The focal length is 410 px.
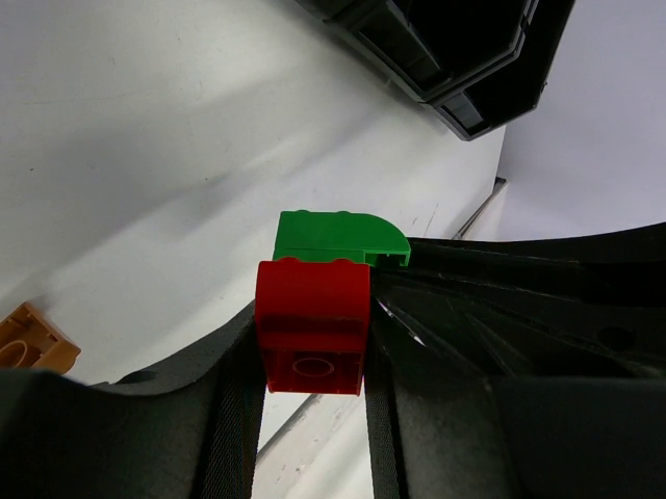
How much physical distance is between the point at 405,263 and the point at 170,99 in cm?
11.7

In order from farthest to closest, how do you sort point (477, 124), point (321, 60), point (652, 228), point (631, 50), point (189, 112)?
point (631, 50) → point (477, 124) → point (321, 60) → point (189, 112) → point (652, 228)

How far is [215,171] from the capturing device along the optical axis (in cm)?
19.8

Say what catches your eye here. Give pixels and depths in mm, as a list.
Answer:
- green brick (337, 239): 142 mm
- red brick (312, 327): 114 mm
- orange brick (31, 348): 136 mm

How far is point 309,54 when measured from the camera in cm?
22.1

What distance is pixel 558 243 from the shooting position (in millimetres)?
138

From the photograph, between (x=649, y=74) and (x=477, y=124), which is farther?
(x=649, y=74)

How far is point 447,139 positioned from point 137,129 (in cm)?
33.3

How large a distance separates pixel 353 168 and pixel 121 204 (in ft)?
0.558

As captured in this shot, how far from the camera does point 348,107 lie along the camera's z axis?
26.5 cm

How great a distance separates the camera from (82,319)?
6.65 inches

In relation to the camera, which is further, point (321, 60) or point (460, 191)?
point (460, 191)

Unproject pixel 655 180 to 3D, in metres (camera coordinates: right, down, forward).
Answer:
(0.435, -0.097, 0.542)

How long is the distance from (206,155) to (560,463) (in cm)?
18.8

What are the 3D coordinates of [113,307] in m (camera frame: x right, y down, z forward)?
(-0.096, 0.024, 0.179)

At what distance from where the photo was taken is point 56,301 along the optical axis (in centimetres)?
15.8

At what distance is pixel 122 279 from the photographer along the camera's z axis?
178 mm

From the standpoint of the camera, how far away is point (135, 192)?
6.64 inches
